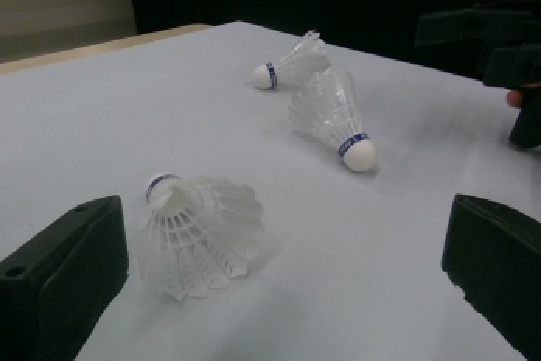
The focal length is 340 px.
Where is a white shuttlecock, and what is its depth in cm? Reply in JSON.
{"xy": [288, 72], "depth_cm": 36.3}
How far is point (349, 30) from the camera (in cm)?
75.0
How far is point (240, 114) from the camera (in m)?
0.328
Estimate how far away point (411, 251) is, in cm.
20.2
